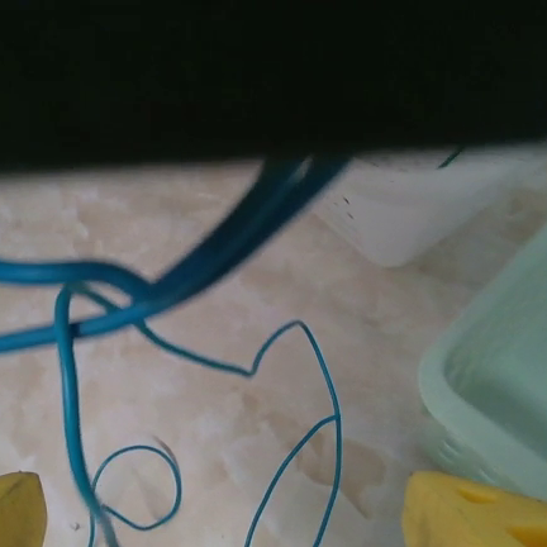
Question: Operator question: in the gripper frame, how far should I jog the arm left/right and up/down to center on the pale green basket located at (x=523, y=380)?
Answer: It's 13.9 cm right and 5.6 cm down in the gripper's frame.

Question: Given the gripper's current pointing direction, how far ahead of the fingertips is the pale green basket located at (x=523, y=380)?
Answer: Still 12.2 cm.

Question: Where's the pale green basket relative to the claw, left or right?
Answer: Right, judging by the image.

